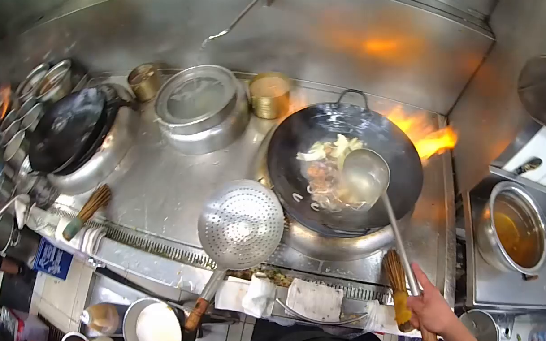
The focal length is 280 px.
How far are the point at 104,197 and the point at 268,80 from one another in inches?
30.44

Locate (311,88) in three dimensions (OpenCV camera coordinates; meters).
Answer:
(0.152, -0.354, 1.135)

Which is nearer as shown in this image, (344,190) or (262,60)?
(344,190)

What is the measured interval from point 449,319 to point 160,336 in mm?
657

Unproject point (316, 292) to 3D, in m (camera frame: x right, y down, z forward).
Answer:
(0.107, 0.317, 0.660)

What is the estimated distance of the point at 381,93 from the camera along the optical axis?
109.2 cm

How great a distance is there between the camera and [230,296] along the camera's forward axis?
26.73 inches

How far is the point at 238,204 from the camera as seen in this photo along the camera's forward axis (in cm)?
81.8

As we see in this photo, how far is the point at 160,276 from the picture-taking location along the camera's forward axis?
0.733 metres

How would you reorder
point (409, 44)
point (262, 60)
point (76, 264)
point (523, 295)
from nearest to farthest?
point (523, 295), point (409, 44), point (262, 60), point (76, 264)

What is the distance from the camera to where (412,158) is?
739mm

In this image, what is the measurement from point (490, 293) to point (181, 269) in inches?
37.05

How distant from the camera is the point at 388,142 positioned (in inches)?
31.88

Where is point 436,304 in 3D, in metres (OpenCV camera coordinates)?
(0.291, 0.239, 0.388)

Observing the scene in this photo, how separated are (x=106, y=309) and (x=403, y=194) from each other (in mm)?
863

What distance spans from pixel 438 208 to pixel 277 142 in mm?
616

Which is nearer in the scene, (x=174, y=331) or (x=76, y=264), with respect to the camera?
(x=174, y=331)

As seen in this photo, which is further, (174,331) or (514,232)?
(514,232)

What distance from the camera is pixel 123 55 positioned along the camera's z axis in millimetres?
1134

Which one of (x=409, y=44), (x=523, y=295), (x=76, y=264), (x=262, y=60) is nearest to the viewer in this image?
(x=523, y=295)

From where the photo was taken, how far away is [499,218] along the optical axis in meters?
0.639

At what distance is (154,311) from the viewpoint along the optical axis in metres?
0.593

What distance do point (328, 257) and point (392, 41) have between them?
821mm
